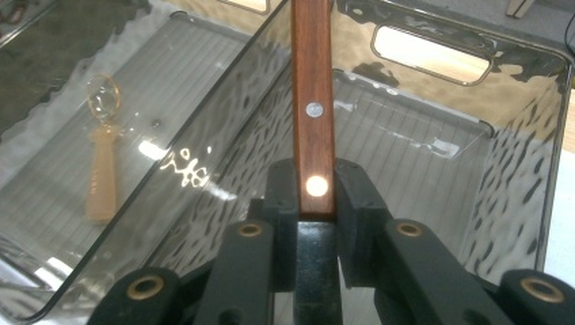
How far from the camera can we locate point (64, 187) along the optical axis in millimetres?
229

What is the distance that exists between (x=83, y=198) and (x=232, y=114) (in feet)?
0.443

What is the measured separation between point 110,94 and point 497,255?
0.312 meters

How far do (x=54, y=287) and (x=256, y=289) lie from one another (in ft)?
0.724

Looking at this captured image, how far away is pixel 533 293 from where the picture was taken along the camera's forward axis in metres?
0.054

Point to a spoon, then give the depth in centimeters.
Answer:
(102,168), 23.1 centimeters

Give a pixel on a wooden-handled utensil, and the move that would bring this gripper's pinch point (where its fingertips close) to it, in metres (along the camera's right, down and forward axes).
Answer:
(312, 87), offset (-0.001, -0.030, -0.022)

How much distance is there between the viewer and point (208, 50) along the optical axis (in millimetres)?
289

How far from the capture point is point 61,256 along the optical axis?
8.12 inches

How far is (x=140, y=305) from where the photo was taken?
5.3 centimetres

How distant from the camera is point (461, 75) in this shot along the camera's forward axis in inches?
8.67

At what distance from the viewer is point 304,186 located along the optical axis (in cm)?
8.7

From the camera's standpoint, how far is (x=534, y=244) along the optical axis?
13.8cm

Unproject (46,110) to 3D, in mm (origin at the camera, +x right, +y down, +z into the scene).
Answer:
(-196, -43, 239)

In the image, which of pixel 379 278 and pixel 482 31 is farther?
pixel 482 31

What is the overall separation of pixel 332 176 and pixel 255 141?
153mm

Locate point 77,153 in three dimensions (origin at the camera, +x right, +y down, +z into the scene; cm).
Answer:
(-17.3, -0.7, 24.2)

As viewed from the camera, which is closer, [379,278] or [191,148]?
[379,278]

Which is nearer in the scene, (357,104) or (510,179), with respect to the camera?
(510,179)
